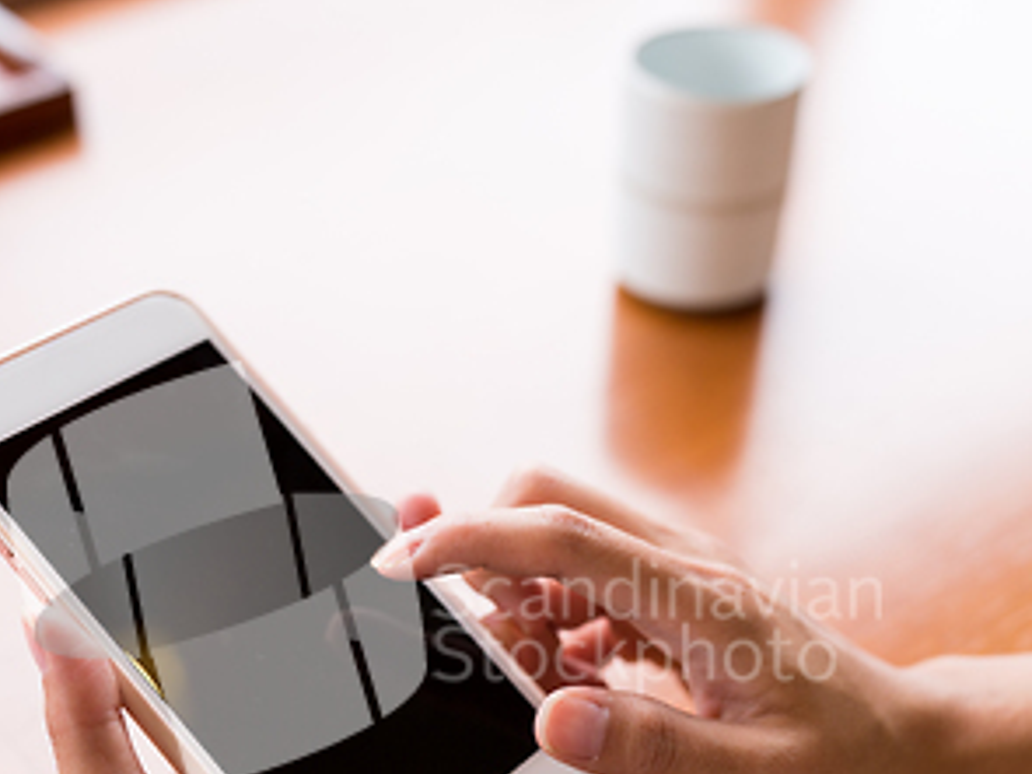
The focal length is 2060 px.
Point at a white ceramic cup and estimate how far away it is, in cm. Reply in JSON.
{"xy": [708, 162], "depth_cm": 57.0}
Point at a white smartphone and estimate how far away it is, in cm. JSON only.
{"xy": [264, 625], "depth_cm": 44.8}
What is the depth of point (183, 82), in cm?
69.8
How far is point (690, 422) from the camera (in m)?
0.575
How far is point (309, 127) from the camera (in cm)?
68.2
